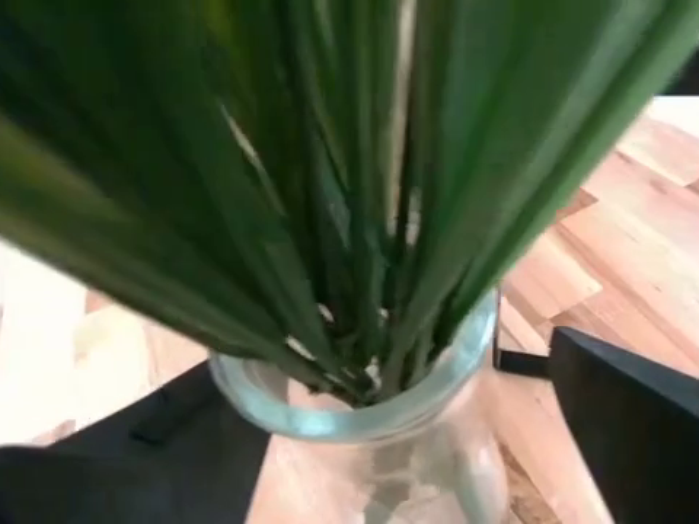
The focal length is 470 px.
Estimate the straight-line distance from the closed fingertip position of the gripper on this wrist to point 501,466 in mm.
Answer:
108

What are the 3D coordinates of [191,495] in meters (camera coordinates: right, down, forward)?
(-0.022, 0.032, 0.066)

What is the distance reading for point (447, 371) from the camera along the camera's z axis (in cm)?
7.4

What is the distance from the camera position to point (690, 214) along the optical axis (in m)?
0.246

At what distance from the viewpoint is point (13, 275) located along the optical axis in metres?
0.337

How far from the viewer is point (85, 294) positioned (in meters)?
0.306

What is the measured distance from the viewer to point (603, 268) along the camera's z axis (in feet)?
0.772

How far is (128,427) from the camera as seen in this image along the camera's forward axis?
0.063 meters

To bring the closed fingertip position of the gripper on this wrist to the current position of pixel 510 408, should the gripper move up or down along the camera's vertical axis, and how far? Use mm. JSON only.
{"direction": "down", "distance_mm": 45}

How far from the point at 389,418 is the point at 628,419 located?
40mm

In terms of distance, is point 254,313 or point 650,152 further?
point 650,152

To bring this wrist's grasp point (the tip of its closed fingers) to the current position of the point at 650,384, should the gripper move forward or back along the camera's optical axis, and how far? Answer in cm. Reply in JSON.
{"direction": "back", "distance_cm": 3.8}

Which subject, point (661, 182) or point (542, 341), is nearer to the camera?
point (542, 341)

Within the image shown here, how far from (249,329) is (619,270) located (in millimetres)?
225

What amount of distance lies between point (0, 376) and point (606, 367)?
315 mm

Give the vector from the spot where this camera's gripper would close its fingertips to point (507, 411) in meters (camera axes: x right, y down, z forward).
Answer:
(0.051, 0.046, 0.089)

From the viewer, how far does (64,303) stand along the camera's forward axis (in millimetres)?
305

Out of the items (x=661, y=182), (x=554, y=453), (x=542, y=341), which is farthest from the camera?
(x=661, y=182)

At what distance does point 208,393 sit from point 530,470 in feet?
0.506

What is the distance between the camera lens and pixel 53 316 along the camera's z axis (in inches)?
11.79

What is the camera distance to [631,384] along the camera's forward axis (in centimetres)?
7.3

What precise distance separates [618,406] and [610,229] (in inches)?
8.09

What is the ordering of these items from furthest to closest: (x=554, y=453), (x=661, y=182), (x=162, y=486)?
(x=661, y=182)
(x=554, y=453)
(x=162, y=486)

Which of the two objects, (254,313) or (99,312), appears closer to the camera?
(254,313)

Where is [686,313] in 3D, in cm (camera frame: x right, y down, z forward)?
(15.8, 2.4, 20.9)

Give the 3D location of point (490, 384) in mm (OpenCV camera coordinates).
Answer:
(63, 55, 207)

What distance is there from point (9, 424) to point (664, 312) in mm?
332
